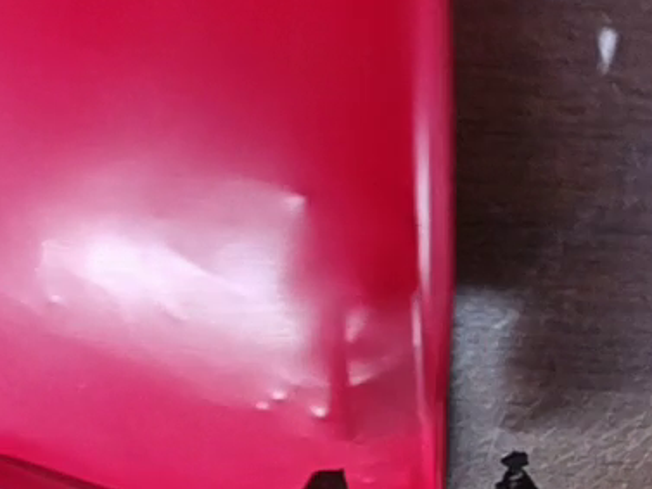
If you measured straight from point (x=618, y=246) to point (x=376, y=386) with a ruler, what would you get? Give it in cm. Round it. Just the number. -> 5
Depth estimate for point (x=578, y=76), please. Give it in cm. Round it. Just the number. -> 6
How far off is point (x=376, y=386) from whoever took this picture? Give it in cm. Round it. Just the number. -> 10
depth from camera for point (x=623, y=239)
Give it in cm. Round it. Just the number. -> 7
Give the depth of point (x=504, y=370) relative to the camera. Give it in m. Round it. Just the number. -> 0.09
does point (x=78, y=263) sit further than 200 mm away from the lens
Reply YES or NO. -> NO
